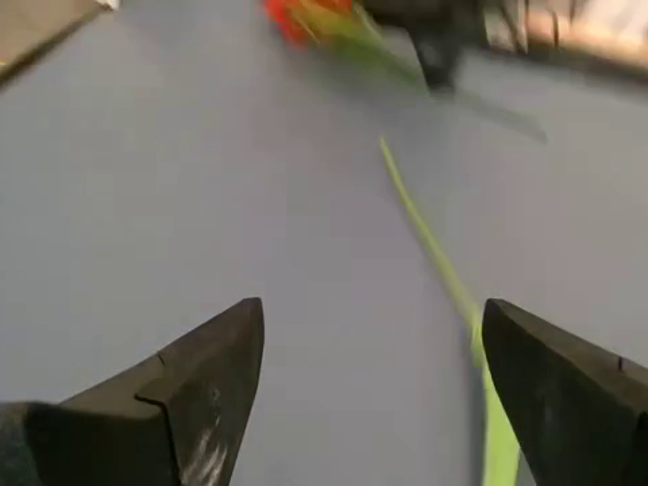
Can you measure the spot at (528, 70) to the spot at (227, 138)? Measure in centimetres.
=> around 39.3 cm
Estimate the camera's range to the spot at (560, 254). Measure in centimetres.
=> around 32.9 cm
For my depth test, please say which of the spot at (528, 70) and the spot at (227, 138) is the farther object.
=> the spot at (528, 70)
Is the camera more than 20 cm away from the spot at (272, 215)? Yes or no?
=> yes
